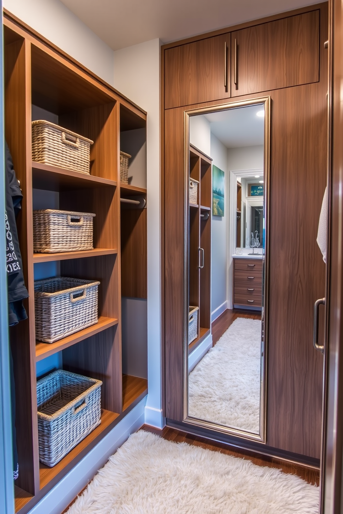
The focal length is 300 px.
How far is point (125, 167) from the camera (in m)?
1.96
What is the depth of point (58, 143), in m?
1.41
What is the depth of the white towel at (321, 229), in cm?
136.0
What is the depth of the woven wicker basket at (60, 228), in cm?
143.8
